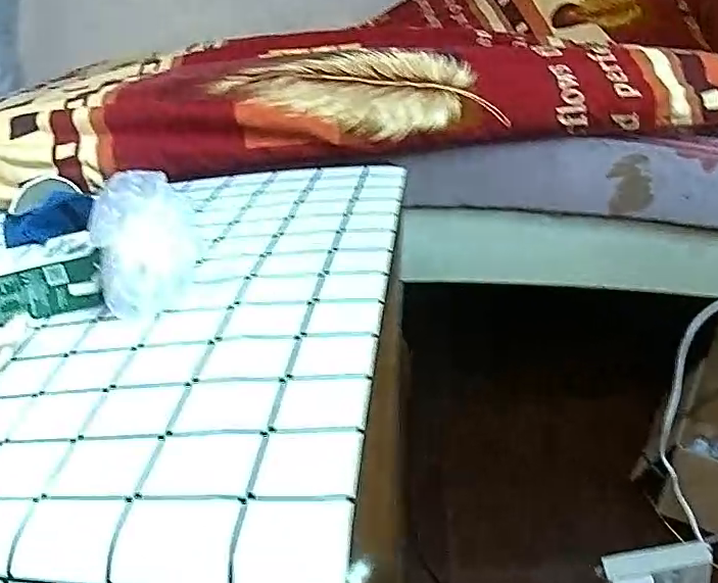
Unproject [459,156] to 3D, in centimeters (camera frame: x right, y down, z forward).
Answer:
(10.8, -15.7, 70.5)

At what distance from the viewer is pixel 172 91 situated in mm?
733

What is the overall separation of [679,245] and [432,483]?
463 millimetres

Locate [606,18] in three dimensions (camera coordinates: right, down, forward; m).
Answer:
(0.516, -0.663, 1.278)

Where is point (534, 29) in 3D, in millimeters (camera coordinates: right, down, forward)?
(365, -630, 1333)

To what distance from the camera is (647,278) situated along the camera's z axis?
76.4cm

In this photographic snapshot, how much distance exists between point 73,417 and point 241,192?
346 mm

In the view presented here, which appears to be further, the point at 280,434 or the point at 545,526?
the point at 545,526

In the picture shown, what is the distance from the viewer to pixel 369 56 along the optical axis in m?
0.742

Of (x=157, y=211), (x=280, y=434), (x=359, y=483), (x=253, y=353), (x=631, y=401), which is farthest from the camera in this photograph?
(x=631, y=401)

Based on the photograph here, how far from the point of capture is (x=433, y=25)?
155.3 cm

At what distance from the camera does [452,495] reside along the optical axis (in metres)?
0.802

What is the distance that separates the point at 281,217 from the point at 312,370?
23.9 centimetres

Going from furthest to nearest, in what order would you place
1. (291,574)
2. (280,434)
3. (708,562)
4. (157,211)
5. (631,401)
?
(631,401) → (708,562) → (157,211) → (280,434) → (291,574)

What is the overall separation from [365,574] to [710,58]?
801 millimetres

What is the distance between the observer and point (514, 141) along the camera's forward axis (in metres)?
0.693

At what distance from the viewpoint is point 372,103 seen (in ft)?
2.235

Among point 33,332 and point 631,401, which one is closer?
point 33,332

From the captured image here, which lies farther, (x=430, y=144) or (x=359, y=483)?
(x=430, y=144)

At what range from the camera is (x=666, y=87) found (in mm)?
668

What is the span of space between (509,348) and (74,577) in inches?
39.64

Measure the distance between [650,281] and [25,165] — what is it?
0.814 metres

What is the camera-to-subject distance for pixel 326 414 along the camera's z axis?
25.5 cm
